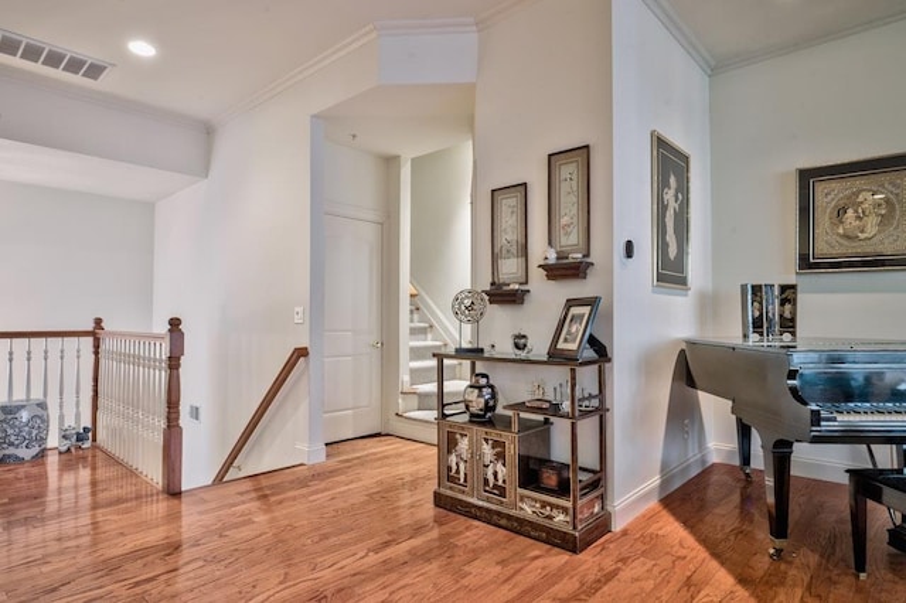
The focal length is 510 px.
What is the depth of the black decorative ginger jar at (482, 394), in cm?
293.0
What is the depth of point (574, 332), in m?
2.588
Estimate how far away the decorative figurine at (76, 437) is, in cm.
428.1
